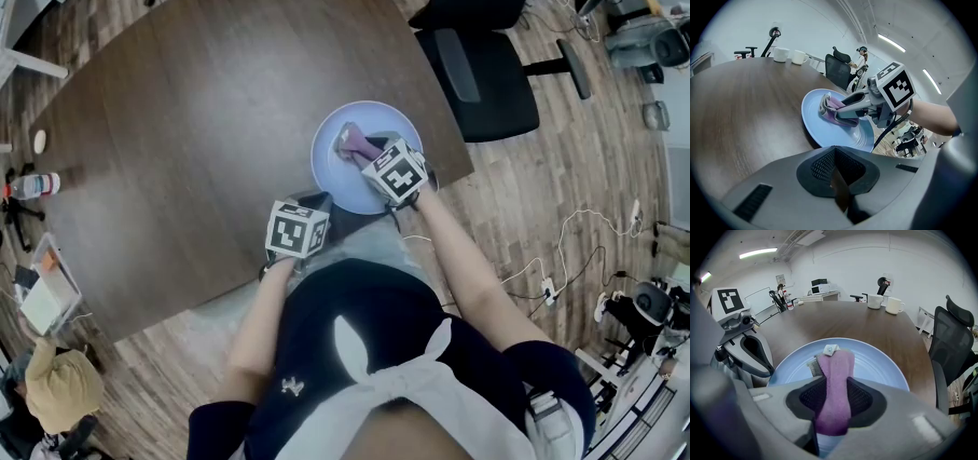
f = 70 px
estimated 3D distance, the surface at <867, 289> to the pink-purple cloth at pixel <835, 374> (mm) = 2563
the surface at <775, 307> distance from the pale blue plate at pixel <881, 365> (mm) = 4423
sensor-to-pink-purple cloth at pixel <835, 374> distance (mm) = 100
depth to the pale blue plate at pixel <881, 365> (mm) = 118
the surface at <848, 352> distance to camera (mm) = 117
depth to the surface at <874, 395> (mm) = 50
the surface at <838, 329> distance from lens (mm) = 254
